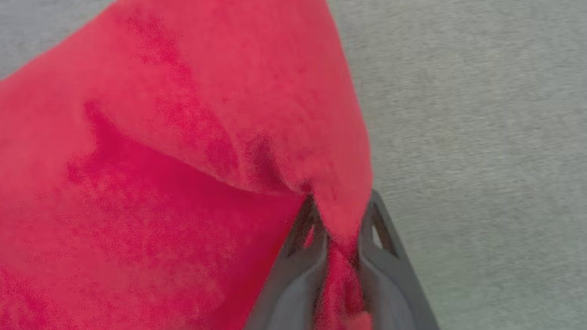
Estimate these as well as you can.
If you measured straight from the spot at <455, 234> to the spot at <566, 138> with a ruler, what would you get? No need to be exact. 8 cm.
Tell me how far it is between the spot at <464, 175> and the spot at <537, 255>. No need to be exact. 5 cm.
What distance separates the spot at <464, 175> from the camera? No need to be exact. 17 cm.
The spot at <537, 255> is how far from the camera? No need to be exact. 17 cm.
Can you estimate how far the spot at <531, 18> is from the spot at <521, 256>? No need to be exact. 12 cm.
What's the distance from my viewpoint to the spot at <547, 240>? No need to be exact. 17 cm.
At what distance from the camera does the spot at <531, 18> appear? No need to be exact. 19 cm.
